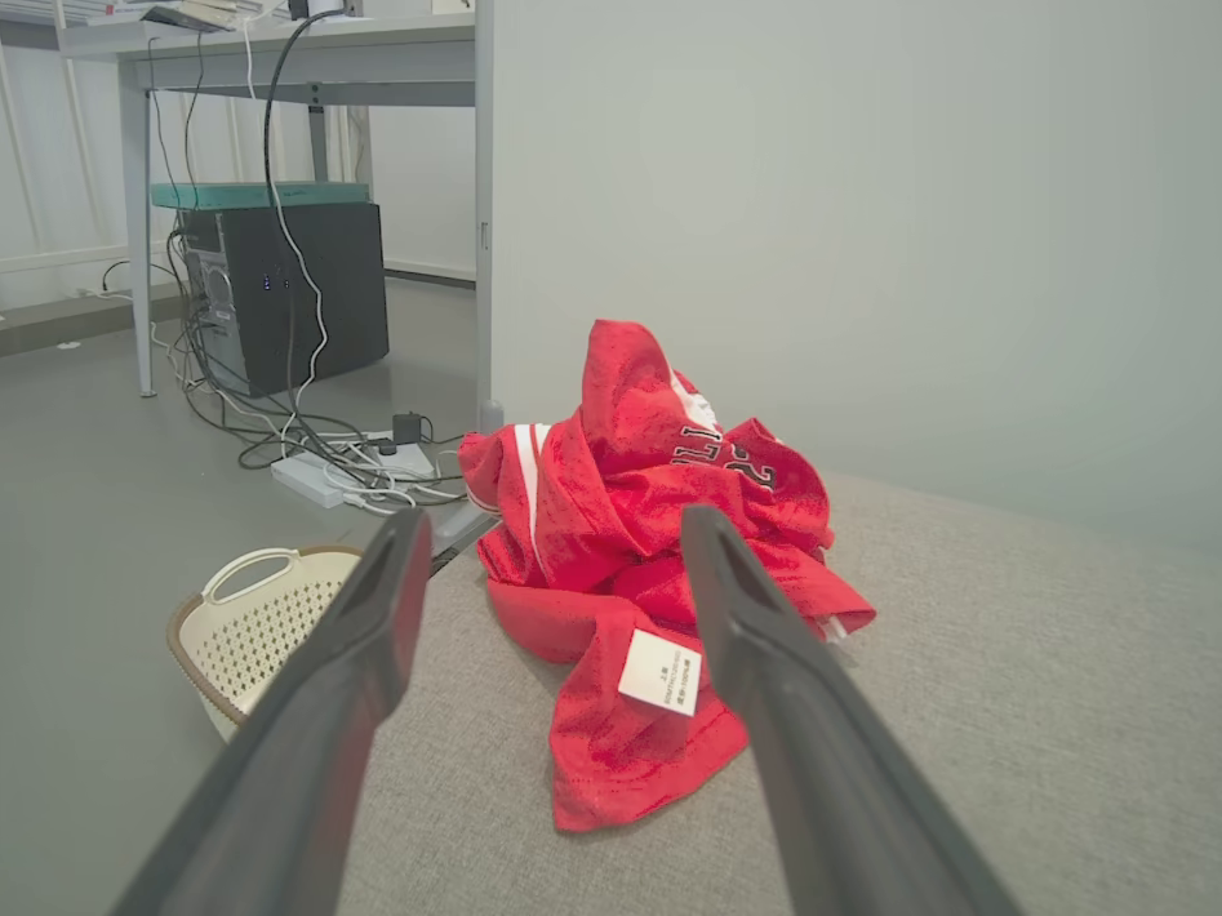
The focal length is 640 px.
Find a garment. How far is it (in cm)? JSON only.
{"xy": [636, 542], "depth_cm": 30.9}
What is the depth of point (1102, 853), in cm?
22.3
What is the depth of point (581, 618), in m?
0.269
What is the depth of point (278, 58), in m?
1.002
